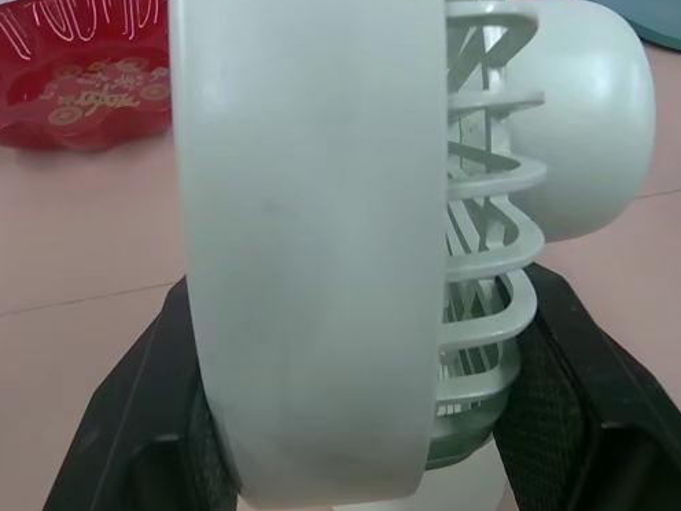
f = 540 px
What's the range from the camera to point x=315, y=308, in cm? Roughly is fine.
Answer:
Around 6 cm
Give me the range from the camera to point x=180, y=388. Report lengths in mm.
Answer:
Around 61 mm
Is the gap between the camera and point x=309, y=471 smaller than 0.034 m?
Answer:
No
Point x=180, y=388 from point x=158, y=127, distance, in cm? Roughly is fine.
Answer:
Around 35 cm
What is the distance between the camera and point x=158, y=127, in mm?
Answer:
Around 373 mm
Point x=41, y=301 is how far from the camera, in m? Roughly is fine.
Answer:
Around 0.28 m
